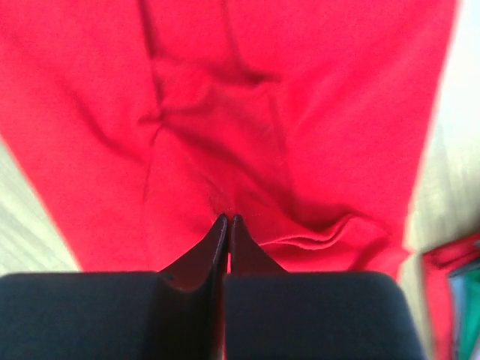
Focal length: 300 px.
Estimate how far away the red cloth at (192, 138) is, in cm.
16.5
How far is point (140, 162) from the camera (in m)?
0.164
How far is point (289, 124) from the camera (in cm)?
15.4
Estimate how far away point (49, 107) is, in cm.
14.5
